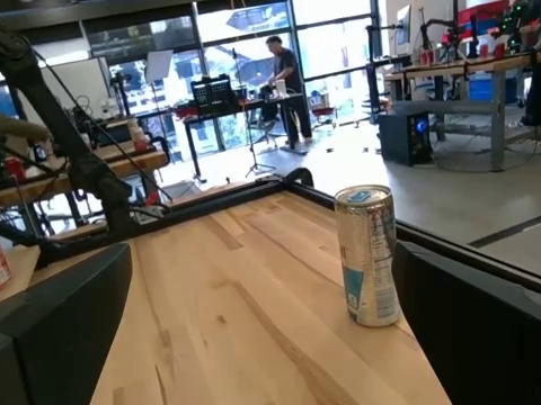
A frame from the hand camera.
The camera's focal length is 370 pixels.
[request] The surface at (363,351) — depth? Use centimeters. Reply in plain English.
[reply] Seen from the camera, the surface at (363,351) lies at a depth of 34.9 cm.
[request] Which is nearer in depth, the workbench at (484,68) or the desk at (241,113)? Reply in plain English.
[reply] Comparing how far the workbench at (484,68) and the desk at (241,113) are from the camera, the nearer is the workbench.
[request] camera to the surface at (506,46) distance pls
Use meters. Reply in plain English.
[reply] The z-distance from the camera to the surface at (506,46) is 2.929 m.
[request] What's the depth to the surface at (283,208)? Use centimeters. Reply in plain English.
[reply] The surface at (283,208) is at a depth of 74.1 cm.
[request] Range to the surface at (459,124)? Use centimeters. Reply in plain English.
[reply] The depth of the surface at (459,124) is 376.7 cm.
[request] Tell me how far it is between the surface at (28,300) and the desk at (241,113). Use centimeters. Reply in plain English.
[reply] Between the surface at (28,300) and the desk at (241,113), the distance is 423.0 cm.
